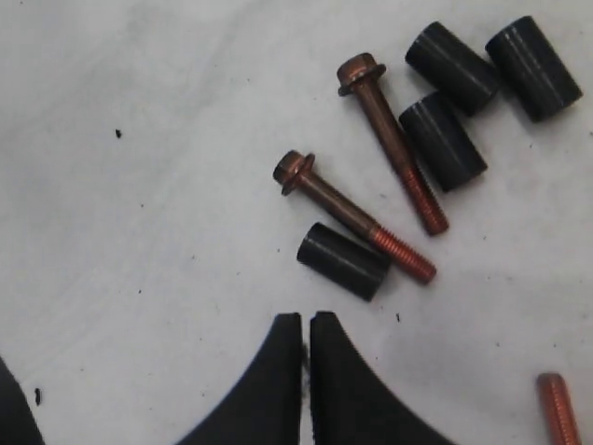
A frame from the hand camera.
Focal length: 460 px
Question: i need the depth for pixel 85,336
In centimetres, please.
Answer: roughly 22.5 centimetres

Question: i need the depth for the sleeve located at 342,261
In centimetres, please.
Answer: roughly 17.2 centimetres

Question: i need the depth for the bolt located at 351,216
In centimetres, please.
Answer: roughly 17.6 centimetres

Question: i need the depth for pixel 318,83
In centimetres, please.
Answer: roughly 18.6 centimetres

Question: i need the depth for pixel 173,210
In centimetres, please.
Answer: roughly 20.7 centimetres

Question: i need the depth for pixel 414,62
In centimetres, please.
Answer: roughly 16.6 centimetres

